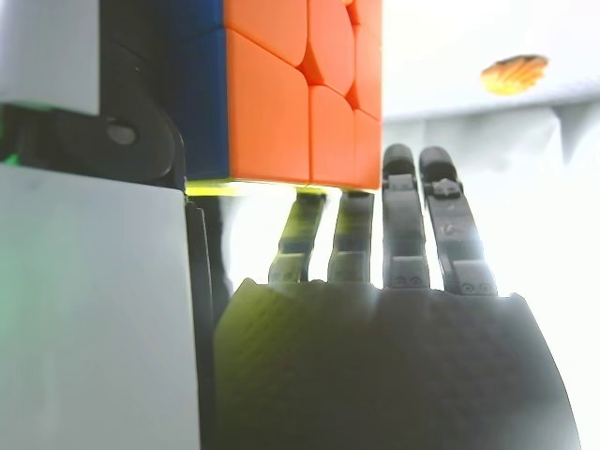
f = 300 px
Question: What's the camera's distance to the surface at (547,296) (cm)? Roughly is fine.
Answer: ~29 cm

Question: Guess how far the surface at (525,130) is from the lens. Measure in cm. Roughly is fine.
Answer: ~29 cm

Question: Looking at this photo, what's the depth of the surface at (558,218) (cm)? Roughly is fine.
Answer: ~29 cm

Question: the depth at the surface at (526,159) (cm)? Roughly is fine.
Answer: ~30 cm

